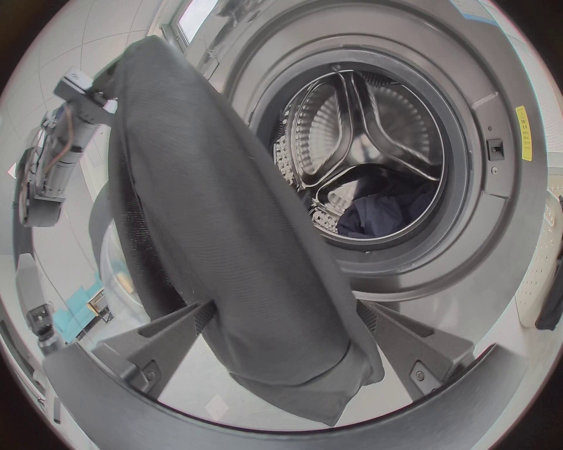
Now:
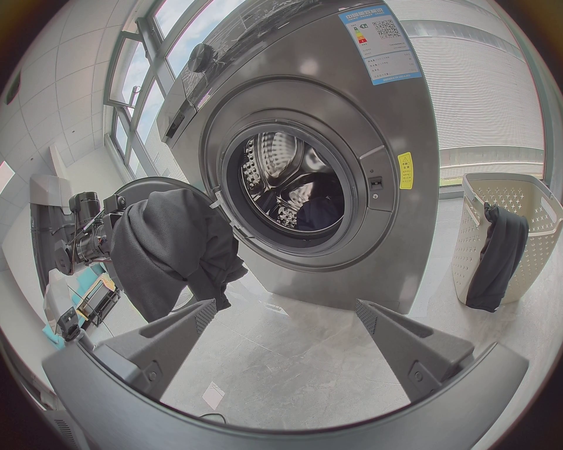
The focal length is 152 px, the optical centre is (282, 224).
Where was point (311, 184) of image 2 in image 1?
[356, 182]
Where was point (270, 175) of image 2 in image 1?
[304, 171]
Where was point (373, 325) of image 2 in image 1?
on the gripper
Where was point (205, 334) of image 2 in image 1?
[214, 358]
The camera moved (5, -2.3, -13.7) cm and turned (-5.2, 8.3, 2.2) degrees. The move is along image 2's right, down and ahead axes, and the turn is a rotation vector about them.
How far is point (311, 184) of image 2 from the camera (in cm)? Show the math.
In image 1: (356, 182)
Lens distortion: too large to triangulate
Depth by eye ≈ 58.2 cm
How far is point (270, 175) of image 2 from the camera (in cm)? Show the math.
In image 1: (304, 171)
Lens distortion: small
Without the rotation = (304, 171) rotated by (5.2, -8.3, -2.2) degrees = (280, 155)
Parallax in y = 155 − 175 = -20 px
Pixels from centre = 155 − 224 = -69 px
Depth = (focal length × move down − pixels from centre × move ahead) ÷ parallax = (152 × (-2.3) − (-69) × (-13.7)) ÷ (-20) = (-349.6 − 945.3) ÷ (-20) = -1294.9 ÷ (-20) = 64.7 cm
